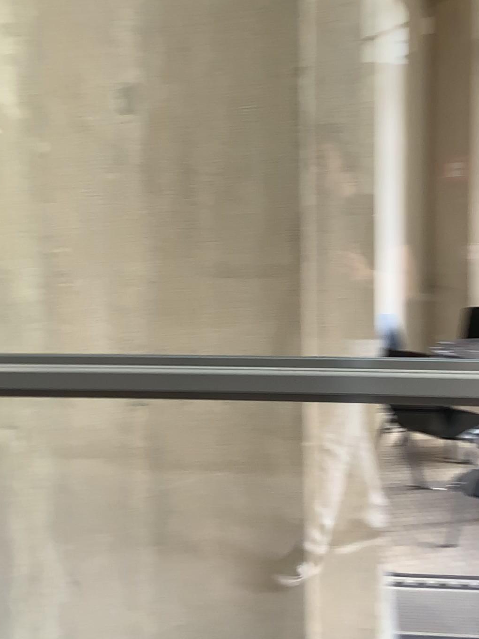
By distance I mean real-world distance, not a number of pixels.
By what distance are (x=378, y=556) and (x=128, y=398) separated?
0.82 metres

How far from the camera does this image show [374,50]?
1811 mm

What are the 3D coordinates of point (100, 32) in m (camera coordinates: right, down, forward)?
(-0.33, -0.67, 1.73)

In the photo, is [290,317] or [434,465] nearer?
[290,317]

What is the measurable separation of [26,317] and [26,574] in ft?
2.17

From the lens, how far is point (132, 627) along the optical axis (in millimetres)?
1929

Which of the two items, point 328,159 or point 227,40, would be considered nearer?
point 227,40

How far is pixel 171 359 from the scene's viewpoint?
141 cm

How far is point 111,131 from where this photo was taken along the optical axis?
176cm

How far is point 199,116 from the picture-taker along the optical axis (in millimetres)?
1724

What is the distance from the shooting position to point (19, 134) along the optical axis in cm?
179

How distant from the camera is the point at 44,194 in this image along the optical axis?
180 centimetres

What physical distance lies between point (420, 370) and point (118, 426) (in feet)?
2.72

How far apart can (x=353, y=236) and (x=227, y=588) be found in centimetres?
92

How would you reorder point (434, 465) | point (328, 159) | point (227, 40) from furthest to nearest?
point (434, 465)
point (328, 159)
point (227, 40)

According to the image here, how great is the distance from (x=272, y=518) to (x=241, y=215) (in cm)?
73

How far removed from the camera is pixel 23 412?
190cm

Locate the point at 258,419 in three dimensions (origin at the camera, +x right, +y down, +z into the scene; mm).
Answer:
(46, 239, 1808)

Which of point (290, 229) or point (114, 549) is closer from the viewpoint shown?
point (290, 229)

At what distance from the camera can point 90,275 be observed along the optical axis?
1816mm

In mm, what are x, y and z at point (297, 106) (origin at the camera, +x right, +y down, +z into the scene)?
(134, -492, 1698)

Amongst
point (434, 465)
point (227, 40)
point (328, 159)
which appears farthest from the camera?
point (434, 465)

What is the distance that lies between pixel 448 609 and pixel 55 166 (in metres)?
2.07
